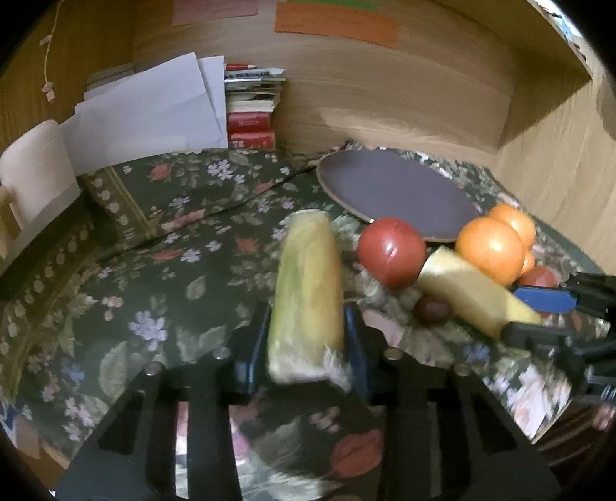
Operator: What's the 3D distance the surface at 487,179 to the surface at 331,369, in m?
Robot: 0.541
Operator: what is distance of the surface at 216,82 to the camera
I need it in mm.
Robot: 216
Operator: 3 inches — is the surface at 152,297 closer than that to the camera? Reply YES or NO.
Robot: NO
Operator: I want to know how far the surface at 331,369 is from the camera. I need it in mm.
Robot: 86
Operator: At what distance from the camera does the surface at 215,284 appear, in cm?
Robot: 13.4
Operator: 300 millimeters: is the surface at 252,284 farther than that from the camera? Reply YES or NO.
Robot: NO
